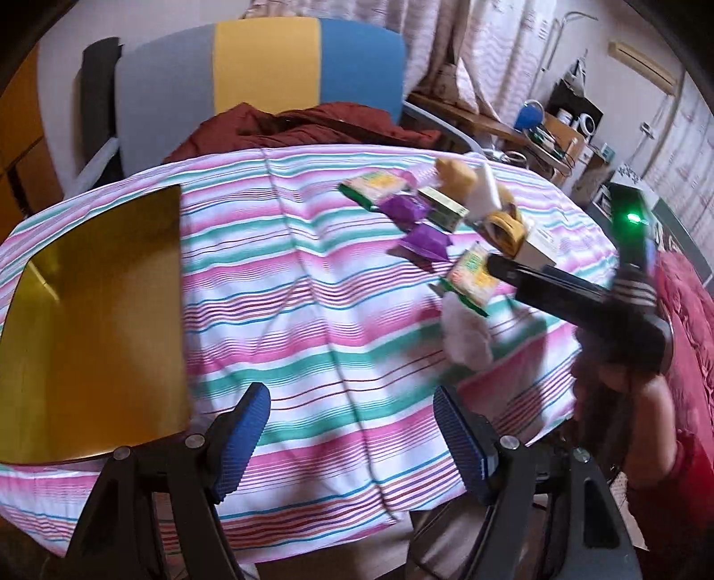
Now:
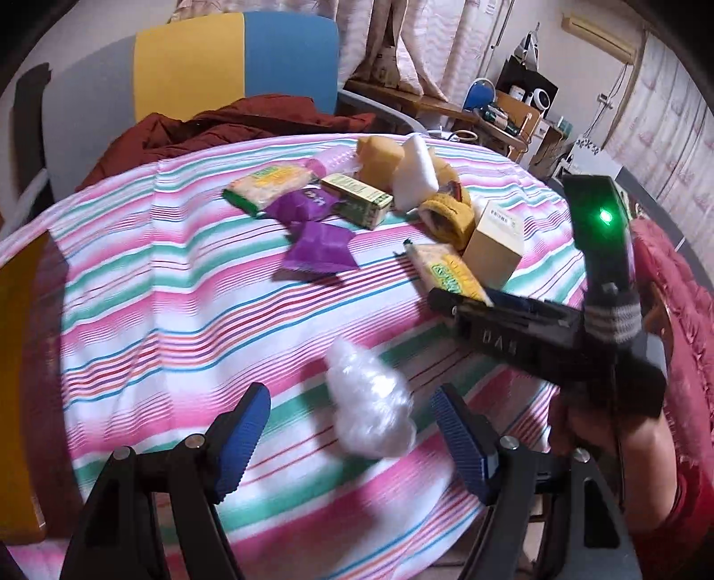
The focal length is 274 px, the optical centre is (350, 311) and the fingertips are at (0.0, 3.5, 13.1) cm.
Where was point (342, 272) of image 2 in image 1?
[436, 259]
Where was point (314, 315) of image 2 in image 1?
[423, 282]
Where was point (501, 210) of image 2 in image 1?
[544, 230]
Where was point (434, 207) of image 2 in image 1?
[496, 221]
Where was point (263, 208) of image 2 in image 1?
[377, 204]
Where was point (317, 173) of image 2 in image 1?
[410, 183]
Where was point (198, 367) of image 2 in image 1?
[339, 307]
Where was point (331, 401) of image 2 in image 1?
[443, 331]
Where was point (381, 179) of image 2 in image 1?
[458, 194]
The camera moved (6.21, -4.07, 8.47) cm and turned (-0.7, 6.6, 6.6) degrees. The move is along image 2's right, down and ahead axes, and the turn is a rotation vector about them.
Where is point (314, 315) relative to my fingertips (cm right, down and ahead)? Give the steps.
Match in image 1: (423, 282)
Lens distortion: small
Without the rotation = (423, 282) rotated by (0.7, -6.6, -6.6) degrees = (386, 273)
Shift in x = 386 − 314 = 72 px
Pixels from centre = 386 − 350 = 36 px
Depth = (focal length × move right − pixels from centre × move ahead) ÷ shift = (274 × 6.21 − 36 × 8.47) ÷ 72 = (1701.54 − 304.92) ÷ 72 = 1396.62 ÷ 72 = 19.4 cm
Right of the camera = (x − centre x) × depth ÷ focal length = (314 − 350) × 19.4 ÷ 274 = -2.5 cm
Down from the camera = (y − centre y) × depth ÷ focal length = (315 − 311) × 19.4 ÷ 274 = 0.3 cm
From the fingertips = (right, down, depth) − fingertips = (-2.5, 0.3, 19.4) − (0.0, 3.5, 13.1) = (-2.5, -3.2, 6.3) cm
If I closed now, would that point be between the fingertips? no
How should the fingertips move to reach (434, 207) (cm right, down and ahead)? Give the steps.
Match in image 1: (496, 221)
Lens distortion: too large to triangulate
Depth by eye ≈ 26.5 cm
Right of the camera ≈ 8.8 cm
Down from the camera ≈ -11.0 cm
From the fingertips = (right, down, depth) − fingertips = (8.8, -11.0, 26.5) − (0.0, 3.5, 13.1) = (8.8, -14.5, 13.4) cm
If I closed now, would that point be between the fingertips? no
